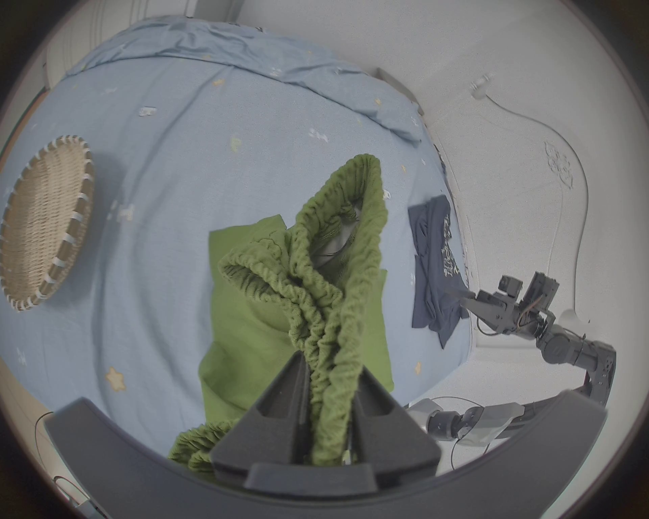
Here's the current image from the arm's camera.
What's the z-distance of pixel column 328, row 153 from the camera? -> 38 centimetres.
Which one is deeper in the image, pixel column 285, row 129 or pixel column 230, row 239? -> Pixel column 285, row 129.
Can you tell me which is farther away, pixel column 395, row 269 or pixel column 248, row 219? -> Pixel column 395, row 269.
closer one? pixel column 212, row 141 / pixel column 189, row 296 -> Pixel column 189, row 296.
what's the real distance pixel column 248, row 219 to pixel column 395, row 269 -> 34 centimetres.
